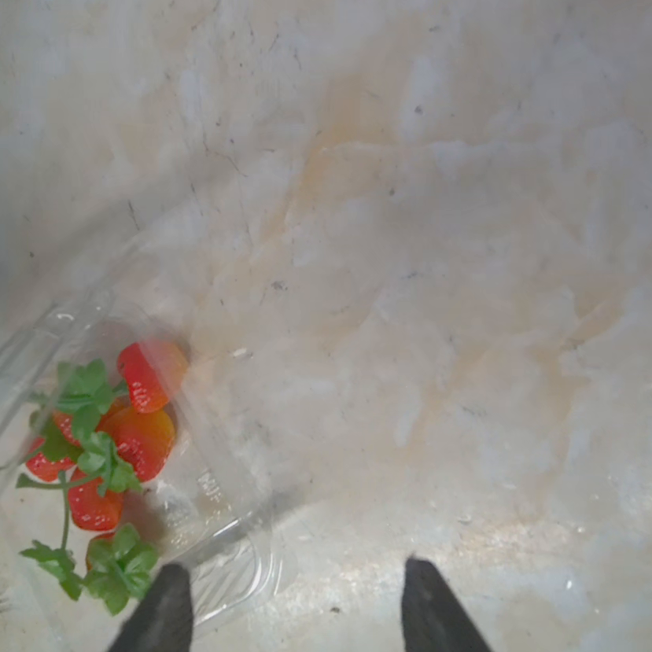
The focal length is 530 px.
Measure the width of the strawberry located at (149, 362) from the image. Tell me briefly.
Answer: The strawberry located at (149, 362) has a width of 22 mm.
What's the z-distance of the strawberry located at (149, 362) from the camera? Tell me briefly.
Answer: The depth of the strawberry located at (149, 362) is 191 mm.
